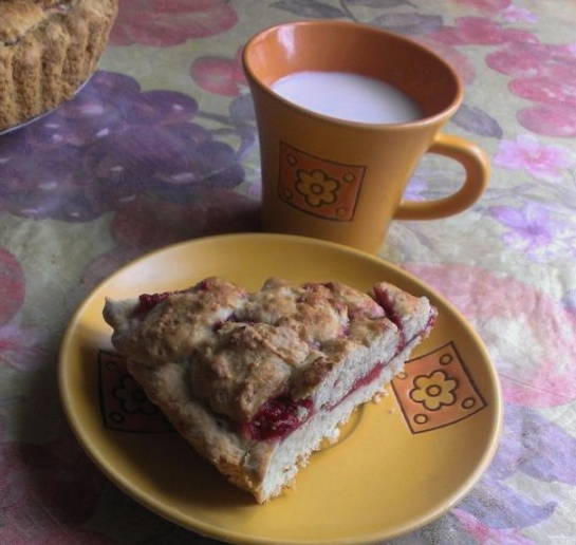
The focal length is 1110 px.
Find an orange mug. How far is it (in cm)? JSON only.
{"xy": [346, 151], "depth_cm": 40.2}
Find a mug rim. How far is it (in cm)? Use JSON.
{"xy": [350, 123], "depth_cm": 39.3}
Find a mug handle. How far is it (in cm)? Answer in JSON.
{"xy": [464, 192], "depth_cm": 43.2}
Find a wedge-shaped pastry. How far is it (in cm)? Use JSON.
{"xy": [265, 367], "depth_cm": 34.6}
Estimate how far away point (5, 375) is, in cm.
37.6
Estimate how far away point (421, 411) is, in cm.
38.2
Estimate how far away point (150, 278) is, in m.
0.40
